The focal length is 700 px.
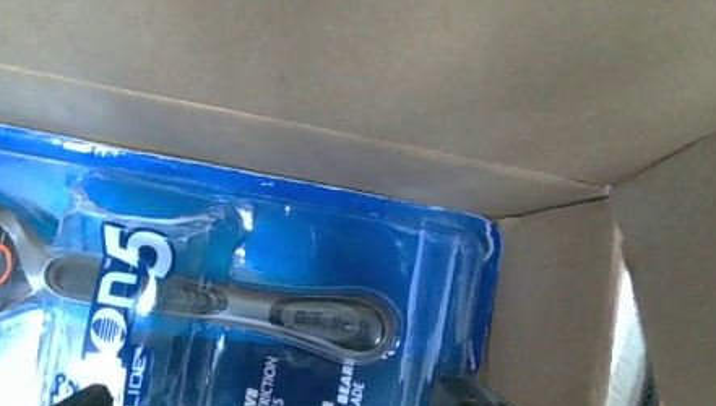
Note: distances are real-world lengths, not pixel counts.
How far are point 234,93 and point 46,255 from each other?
7.7 cm

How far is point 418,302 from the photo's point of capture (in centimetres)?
19.9

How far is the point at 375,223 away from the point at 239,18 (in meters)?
0.097

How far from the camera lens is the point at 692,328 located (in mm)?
127

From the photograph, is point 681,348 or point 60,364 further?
point 60,364

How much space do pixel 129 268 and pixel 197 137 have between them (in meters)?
0.037

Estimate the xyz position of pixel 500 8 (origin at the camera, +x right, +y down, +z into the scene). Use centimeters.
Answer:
(1.9, -2.6, 9.9)

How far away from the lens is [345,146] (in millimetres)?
160

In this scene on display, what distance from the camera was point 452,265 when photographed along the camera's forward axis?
0.660 ft

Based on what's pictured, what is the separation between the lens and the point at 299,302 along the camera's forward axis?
189 mm

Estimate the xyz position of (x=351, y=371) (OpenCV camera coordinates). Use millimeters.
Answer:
(-2, 48, 195)

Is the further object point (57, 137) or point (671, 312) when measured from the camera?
point (57, 137)

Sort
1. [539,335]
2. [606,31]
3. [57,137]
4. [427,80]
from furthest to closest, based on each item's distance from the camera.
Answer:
[57,137] → [539,335] → [427,80] → [606,31]

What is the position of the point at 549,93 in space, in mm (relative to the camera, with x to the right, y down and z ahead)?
(31, -18, 120)

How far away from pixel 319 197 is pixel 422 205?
0.098 ft

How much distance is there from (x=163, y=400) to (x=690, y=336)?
5.14 inches

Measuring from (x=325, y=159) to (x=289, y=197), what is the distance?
0.094ft

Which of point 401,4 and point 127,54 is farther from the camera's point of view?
point 127,54

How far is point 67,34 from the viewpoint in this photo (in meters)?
0.128

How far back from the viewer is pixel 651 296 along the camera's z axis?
5.40 inches

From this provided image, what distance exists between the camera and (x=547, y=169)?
0.152 m

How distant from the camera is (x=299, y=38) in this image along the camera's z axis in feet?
0.379

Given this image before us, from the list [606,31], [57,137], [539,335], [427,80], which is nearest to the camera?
[606,31]
